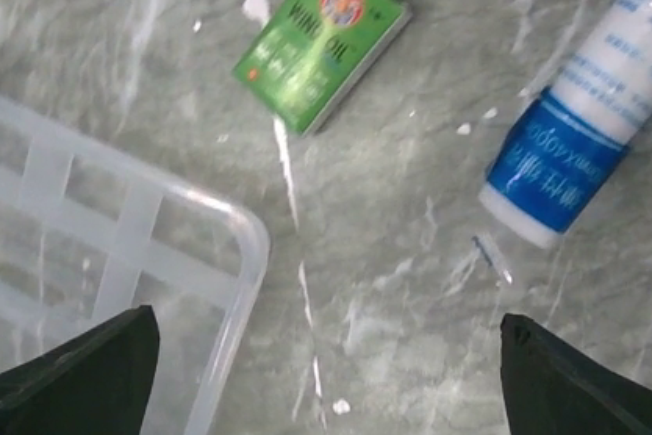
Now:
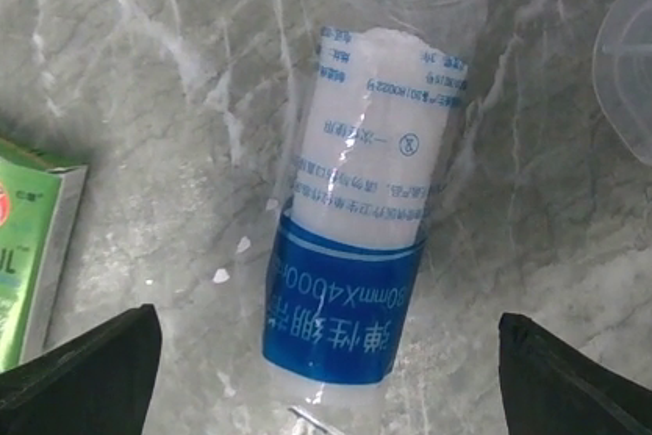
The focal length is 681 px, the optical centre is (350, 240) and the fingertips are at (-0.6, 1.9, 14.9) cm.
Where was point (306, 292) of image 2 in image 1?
[540, 145]
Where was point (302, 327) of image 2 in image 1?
[525, 168]
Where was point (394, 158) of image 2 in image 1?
[644, 76]
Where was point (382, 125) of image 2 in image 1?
[647, 49]
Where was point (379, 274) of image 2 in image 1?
[594, 152]
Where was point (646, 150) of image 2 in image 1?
out of view
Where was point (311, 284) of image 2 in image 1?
[547, 140]
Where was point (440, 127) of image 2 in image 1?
out of view
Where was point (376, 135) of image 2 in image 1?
[640, 54]
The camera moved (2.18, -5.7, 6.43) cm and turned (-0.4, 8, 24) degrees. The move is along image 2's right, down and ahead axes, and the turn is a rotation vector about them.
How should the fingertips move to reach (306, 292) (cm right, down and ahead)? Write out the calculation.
Same point in image 1: (540, 145)
Lens distortion: small
Corrected for the turn = (540, 145) rotated by (0.4, -8, -24) degrees = (389, 94)
Parallax in y = 94 - 292 = -198 px
Pixels from centre = 94 - 240 = -146 px
Depth = (focal length × move down - pixels from centre × move ahead) / parallax = (681 × (-5.7) - (-146) × 6.43) / (-198) = (-3881.7 - (-938.78)) / (-198) = -2942.92 / (-198) = 14.9 cm
Right of the camera = (x - centre x) × depth / focal length = (306 - 350) × 14.9 / 681 = -1.0 cm
Down from the camera = (y - centre y) × depth / focal length = (292 - 240) × 14.9 / 681 = 1.1 cm
Offset = (right, down, depth) - fingertips = (-1.0, 1.1, 14.9) - (-0.6, 1.9, 14.9) = (-0.4, -0.8, 0.0) cm
Would closing now pinch that exact spot? yes
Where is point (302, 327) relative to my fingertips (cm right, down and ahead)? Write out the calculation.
Same point in image 1: (525, 168)
Lens distortion: small
Corrected for the turn = (525, 168) rotated by (0.4, -8, -24) degrees = (385, 121)
Parallax in y = 121 - 327 = -206 px
Pixels from centre = 121 - 240 = -119 px
Depth = (focal length × move down - pixels from centre × move ahead) / parallax = (681 × (-5.7) - (-119) × 6.43) / (-206) = (-3881.7 - (-765.17)) / (-206) = -3116.53 / (-206) = 15.1 cm
Right of the camera = (x - centre x) × depth / focal length = (302 - 350) × 15.1 / 681 = -1.1 cm
Down from the camera = (y - centre y) × depth / focal length = (327 - 240) × 15.1 / 681 = 1.9 cm
Offset = (right, down, depth) - fingertips = (-1.1, 1.9, 15.1) - (-0.6, 1.9, 14.9) = (-0.5, 0.0, 0.2) cm
Would closing now pinch that exact spot? yes
